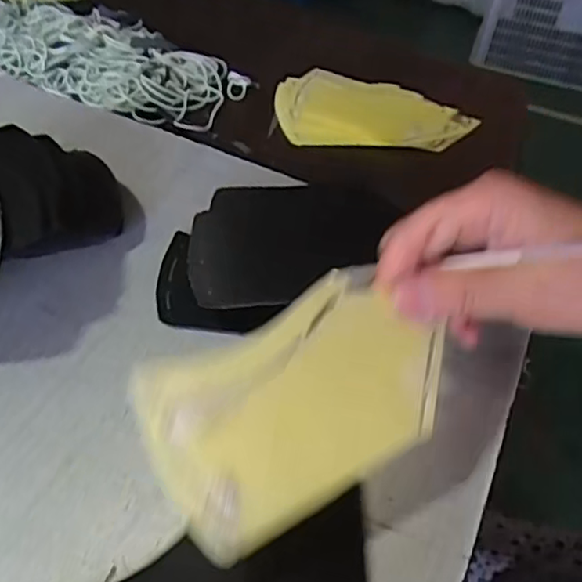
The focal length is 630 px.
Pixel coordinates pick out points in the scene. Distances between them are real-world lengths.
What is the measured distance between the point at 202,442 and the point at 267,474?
28 millimetres

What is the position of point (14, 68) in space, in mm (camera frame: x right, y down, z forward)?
(-241, -194, 544)

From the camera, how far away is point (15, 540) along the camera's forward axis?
9.98 inches

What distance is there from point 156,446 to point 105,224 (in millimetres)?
189

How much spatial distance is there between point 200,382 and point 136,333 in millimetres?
107

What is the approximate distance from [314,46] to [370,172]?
0.474 meters

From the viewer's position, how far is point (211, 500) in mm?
235

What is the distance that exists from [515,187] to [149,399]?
6.72 inches

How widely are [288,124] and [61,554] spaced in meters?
0.367

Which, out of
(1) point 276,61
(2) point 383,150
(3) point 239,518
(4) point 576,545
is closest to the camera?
(3) point 239,518

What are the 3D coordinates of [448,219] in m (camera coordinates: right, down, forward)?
(0.066, -0.030, 0.266)

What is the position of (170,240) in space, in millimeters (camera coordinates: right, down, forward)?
(-75, -31, 392)

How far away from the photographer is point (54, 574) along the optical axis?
0.245m

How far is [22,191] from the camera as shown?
33.5cm

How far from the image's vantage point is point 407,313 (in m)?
0.273

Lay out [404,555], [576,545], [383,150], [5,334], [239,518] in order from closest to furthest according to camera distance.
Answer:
1. [239,518]
2. [404,555]
3. [5,334]
4. [576,545]
5. [383,150]

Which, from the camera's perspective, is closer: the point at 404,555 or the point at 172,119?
the point at 404,555

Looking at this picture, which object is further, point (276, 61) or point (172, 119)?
point (276, 61)

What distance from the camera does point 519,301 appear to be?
26.7 cm

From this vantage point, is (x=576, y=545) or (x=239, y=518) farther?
(x=576, y=545)

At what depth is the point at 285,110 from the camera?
20.75 inches

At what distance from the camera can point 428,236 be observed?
271mm

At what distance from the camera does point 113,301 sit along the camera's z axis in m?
0.352
